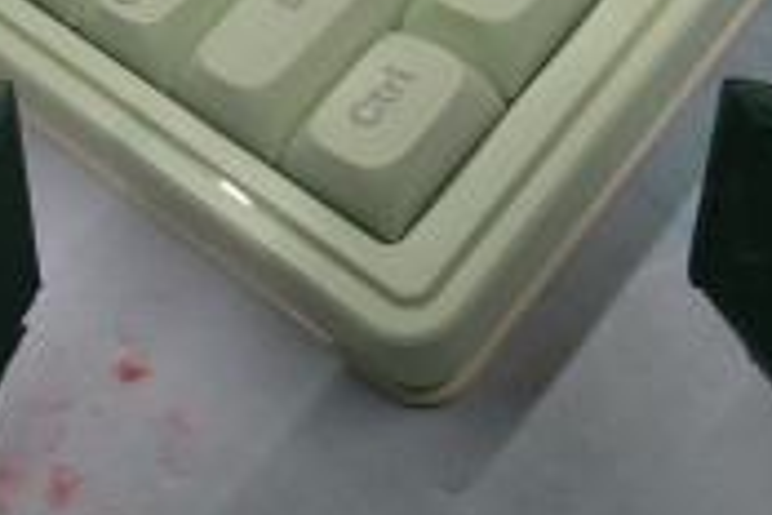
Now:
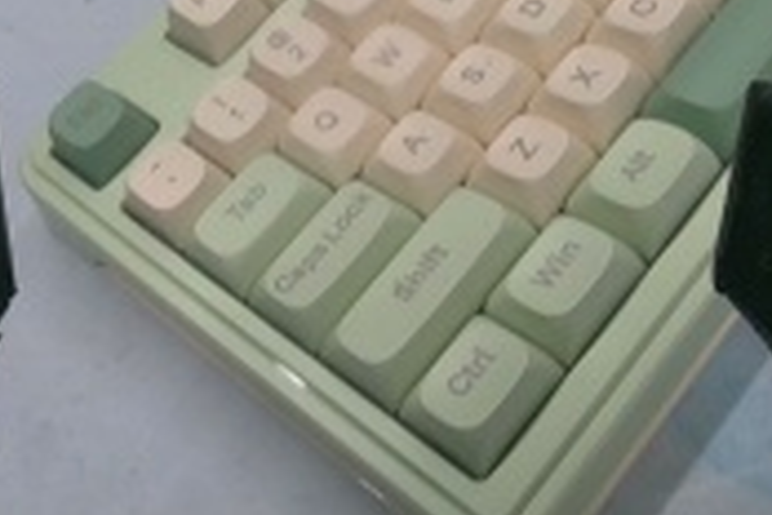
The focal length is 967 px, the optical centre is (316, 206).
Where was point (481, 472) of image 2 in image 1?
[393, 233]
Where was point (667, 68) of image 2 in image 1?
out of view
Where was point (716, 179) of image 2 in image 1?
out of view
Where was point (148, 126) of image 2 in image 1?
out of view
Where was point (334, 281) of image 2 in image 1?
out of view
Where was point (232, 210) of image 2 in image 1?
out of view
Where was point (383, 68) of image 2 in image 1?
out of view
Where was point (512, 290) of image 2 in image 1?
out of view
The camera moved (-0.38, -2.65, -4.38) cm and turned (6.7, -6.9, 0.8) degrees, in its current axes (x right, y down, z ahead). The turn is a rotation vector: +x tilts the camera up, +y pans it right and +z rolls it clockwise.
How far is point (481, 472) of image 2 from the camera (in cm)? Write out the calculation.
In image 1: (393, 233)
Lens distortion: small
Corrected for the turn = (393, 233) rotated by (-6.7, 6.9, -0.8) degrees = (515, 347)
Shift in y = 347 - 472 = -125 px
Pixels from centre = 347 - 206 = 141 px
Depth = (focal length · move down - pixels from centre · move ahead) / shift = (967 · (-2.65) - 141 · (-4.38)) / (-125) = (-2562.55 - (-617.58)) / (-125) = -1944.97 / (-125) = 15.6 cm
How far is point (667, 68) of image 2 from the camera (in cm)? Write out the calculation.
In image 1: out of view, so can't triangulate
Depth by eye ≈ 18.0 cm
